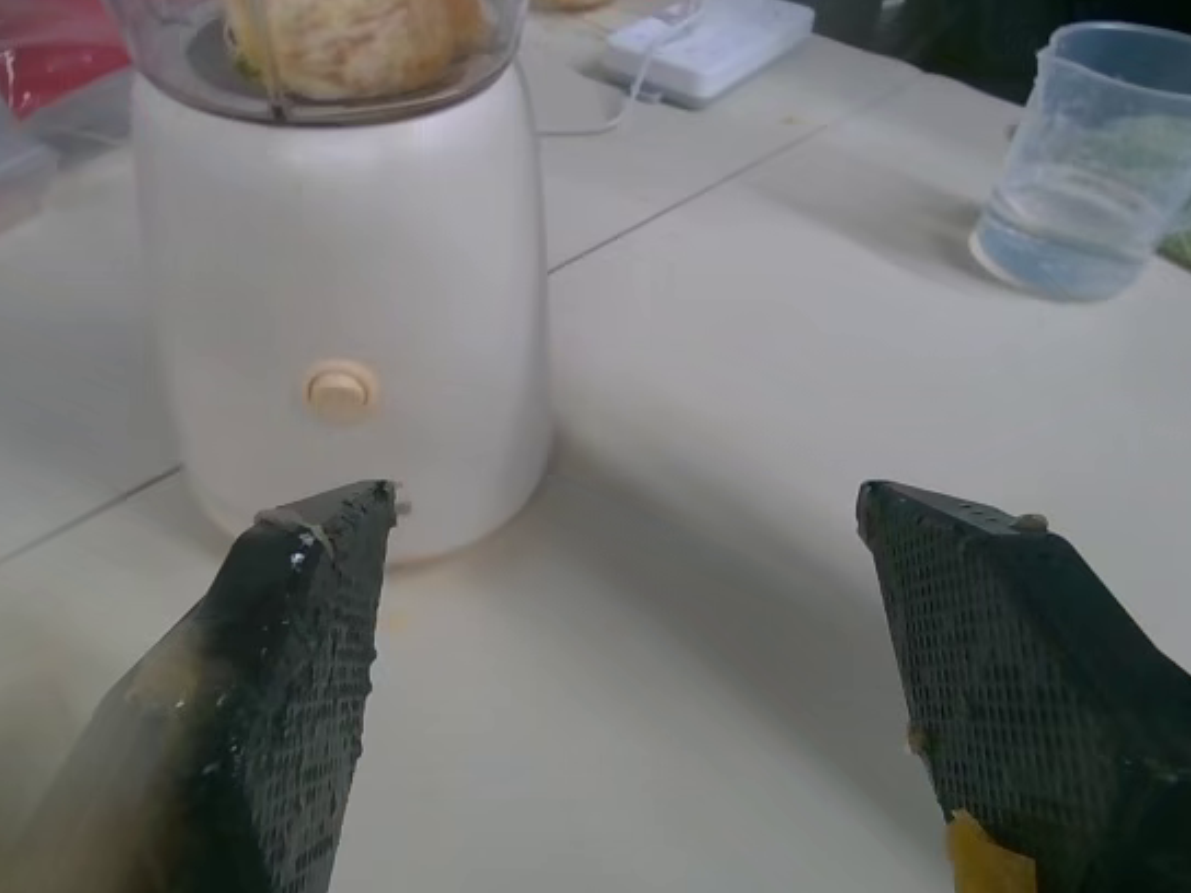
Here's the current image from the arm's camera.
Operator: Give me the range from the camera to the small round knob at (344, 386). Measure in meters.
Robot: I'd say 0.24 meters.
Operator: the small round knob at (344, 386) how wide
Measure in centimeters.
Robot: It measures about 2 centimeters.
